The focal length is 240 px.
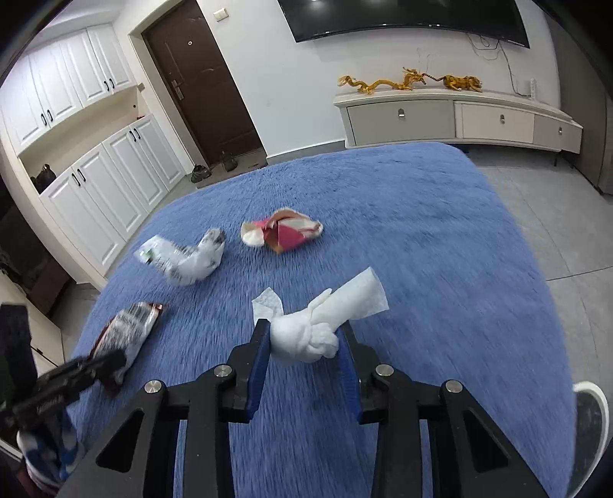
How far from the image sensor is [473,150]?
3.470ft

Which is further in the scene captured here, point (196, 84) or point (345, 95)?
point (196, 84)

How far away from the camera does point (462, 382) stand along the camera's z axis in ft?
0.310

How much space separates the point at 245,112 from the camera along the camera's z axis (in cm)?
185.5

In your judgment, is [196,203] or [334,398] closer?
[334,398]

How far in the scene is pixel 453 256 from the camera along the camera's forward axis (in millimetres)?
148

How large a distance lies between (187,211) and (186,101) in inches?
93.01

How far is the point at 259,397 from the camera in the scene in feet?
0.255

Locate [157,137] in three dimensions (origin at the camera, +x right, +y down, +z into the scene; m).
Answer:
(-1.468, -1.305, 1.780)

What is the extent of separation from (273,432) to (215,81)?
8.251 ft

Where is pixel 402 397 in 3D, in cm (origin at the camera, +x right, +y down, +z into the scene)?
(3.2, 4.2, 6.2)

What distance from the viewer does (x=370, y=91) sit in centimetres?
97.9

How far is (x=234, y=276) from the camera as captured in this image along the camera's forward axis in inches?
8.35

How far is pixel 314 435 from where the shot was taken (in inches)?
4.10

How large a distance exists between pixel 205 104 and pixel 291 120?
3.909 feet

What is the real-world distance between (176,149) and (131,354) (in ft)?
8.388

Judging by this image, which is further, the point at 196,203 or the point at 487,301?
the point at 196,203
